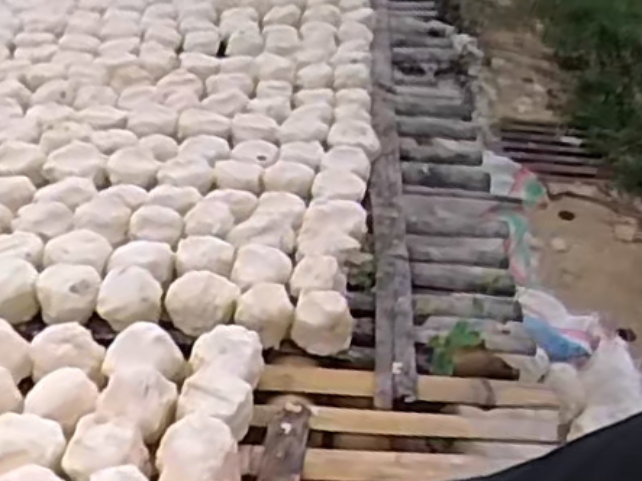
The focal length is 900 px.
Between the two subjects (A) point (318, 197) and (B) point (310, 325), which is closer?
(B) point (310, 325)

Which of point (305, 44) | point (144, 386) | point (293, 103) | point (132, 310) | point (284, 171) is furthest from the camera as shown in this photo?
point (305, 44)

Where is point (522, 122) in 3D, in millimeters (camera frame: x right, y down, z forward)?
(623, -366, 2756)

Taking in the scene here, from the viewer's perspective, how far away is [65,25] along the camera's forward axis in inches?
60.57

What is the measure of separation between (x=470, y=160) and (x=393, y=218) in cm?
24.3

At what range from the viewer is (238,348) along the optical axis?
0.869 m

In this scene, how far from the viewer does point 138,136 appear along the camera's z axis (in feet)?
4.034

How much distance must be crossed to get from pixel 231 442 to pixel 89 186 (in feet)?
1.572

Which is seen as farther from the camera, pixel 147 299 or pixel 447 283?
pixel 447 283

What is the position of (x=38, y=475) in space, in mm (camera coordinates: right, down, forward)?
(-222, 185, 723)

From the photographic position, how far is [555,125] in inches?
109.08

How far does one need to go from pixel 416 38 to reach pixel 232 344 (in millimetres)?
925

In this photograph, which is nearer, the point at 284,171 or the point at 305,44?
the point at 284,171

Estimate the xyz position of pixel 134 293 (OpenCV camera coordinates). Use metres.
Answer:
(-0.193, 0.055, 0.943)

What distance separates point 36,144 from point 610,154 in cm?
185.2

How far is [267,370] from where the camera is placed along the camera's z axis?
3.035 feet

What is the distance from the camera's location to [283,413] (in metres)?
0.860

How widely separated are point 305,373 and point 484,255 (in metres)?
0.315

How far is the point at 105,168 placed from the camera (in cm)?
117.0

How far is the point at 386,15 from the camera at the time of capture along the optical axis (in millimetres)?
1645

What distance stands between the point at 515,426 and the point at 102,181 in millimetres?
601

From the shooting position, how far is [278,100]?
135.0cm

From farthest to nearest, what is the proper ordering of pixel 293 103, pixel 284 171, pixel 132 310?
pixel 293 103
pixel 284 171
pixel 132 310
